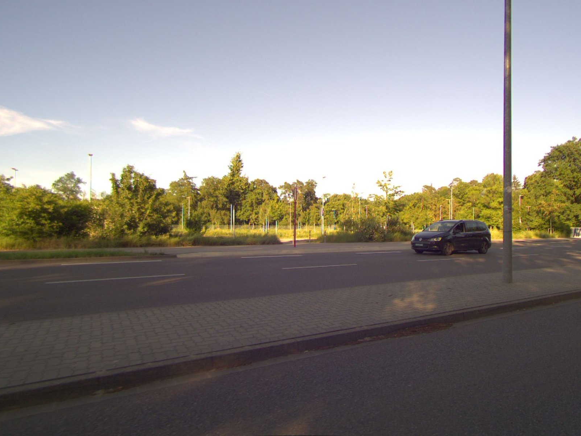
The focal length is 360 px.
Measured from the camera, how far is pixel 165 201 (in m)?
23.4

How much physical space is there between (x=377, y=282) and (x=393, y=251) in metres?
8.86

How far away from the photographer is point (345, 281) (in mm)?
7510

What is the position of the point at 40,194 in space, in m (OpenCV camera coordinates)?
(-12.29, -1.11, 18.04)

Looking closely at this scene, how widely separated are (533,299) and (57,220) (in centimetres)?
2078

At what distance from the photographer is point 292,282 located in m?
8.15

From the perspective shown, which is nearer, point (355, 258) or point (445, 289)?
point (445, 289)

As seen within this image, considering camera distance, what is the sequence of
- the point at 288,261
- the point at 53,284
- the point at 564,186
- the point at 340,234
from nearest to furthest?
the point at 53,284
the point at 288,261
the point at 340,234
the point at 564,186

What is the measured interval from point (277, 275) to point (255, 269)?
115cm

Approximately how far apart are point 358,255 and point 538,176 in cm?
8072

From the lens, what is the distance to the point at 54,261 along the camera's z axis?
11.0m

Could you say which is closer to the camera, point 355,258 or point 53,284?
point 53,284

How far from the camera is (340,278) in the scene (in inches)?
339

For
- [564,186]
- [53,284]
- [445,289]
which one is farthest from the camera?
[564,186]

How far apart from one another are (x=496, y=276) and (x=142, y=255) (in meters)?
11.2

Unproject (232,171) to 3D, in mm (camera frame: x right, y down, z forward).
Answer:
(-4050, -3113, 25284)

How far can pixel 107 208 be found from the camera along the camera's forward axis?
2067 centimetres

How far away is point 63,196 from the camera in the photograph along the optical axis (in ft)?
71.3

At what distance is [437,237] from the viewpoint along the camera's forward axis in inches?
676

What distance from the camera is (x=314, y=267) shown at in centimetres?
1030

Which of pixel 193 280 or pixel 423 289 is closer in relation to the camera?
pixel 423 289

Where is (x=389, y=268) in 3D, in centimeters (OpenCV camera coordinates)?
(292, 142, 1041)

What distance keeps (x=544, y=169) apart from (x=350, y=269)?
85.5 meters
